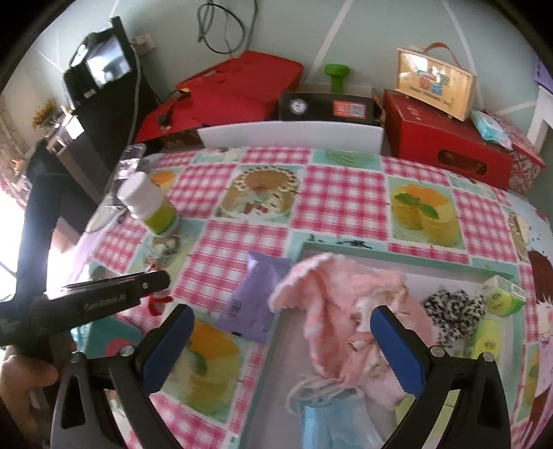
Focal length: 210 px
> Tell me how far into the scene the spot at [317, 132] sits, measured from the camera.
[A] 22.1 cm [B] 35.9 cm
[B] 35.9 cm
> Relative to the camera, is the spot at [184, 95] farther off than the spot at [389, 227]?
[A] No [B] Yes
[B] Yes
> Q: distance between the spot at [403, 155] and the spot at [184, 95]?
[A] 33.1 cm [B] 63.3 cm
[B] 63.3 cm
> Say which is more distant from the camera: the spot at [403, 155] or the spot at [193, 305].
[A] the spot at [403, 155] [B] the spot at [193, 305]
[A] the spot at [403, 155]
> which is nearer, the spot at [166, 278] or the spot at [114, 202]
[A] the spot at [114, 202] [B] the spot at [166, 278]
[B] the spot at [166, 278]
